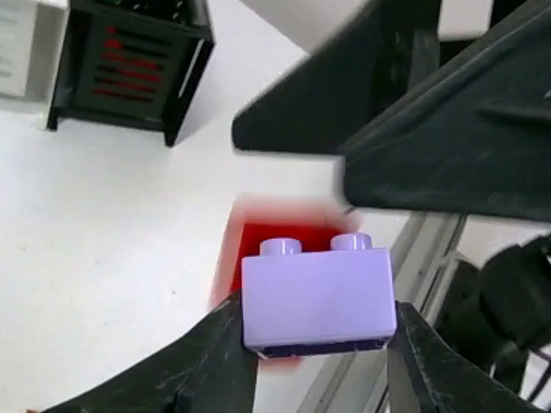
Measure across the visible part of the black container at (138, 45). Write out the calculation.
Physical size ≈ 10.4 cm
Edges: (71, 7), (208, 20)
Size in the image = √((208 - 71)² + (20 - 7)²) = 138 px
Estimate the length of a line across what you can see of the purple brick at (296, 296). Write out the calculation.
Physical size ≈ 3.2 cm
Edges: (242, 300), (392, 289)
Size in the image = √((392 - 242)² + (300 - 289)²) = 150 px
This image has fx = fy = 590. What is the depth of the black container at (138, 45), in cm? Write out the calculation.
Distance from the camera = focal length × physical size / size in the image = 590 × 10.4 / 138 = 44.5 cm
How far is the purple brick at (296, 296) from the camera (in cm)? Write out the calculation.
Distance from the camera = focal length × physical size / size in the image = 590 × 3.2 / 150 = 12.6 cm
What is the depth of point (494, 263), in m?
0.513
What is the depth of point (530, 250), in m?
0.495
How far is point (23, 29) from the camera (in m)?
0.422
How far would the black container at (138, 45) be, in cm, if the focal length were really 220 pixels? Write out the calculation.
Distance from the camera = focal length × physical size / size in the image = 220 × 10.4 / 138 = 16.6 cm
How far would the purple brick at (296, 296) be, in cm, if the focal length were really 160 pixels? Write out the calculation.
Distance from the camera = focal length × physical size / size in the image = 160 × 3.2 / 150 = 3.4 cm
